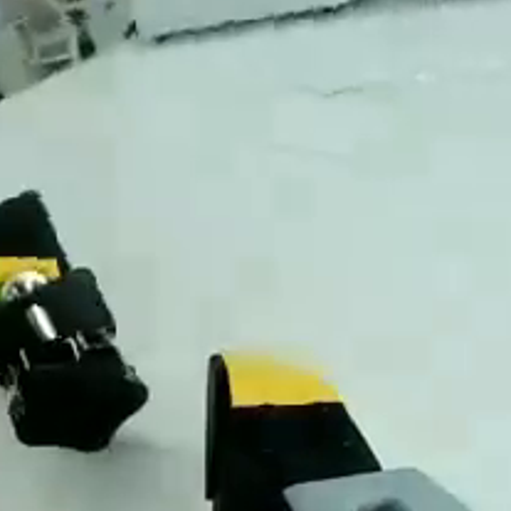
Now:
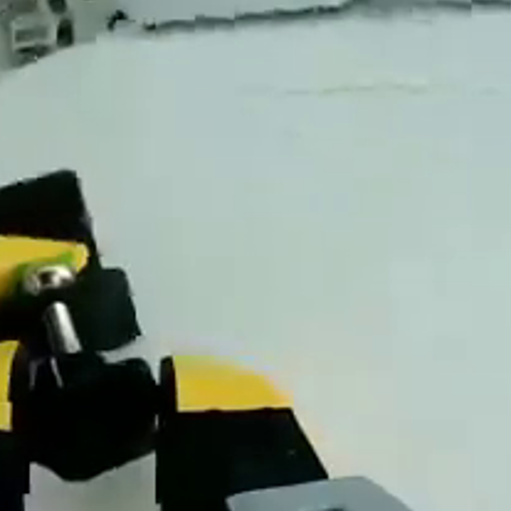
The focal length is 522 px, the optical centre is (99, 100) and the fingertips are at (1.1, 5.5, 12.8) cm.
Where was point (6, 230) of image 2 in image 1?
out of view
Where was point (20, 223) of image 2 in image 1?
out of view
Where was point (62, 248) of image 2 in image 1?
[28, 263]
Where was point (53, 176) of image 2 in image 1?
[18, 199]
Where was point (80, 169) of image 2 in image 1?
[51, 189]
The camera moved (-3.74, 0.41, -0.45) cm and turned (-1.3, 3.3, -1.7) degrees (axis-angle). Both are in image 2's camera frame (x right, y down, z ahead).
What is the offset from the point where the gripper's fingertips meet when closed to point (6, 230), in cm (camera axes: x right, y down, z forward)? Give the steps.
In image 1: out of view, so can't triangulate
Depth by eye ≈ 20.2 cm
Right of the camera ≈ -3.7 cm
Down from the camera ≈ 5.2 cm
From the fingertips = (right, down, depth) - fingertips = (-3.7, 5.2, 20.2) - (1.1, 5.5, 12.8) = (-4.8, -0.3, 7.4) cm
Would closing now pinch that exact spot? no
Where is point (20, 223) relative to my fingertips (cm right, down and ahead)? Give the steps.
In image 1: out of view, so can't triangulate
Depth by eye ≈ 20.4 cm
Right of the camera ≈ -3.1 cm
Down from the camera ≈ 5.0 cm
From the fingertips = (right, down, depth) - fingertips = (-3.1, 5.0, 20.4) - (1.1, 5.5, 12.8) = (-4.2, -0.5, 7.6) cm
Would closing now pinch that exact spot? no
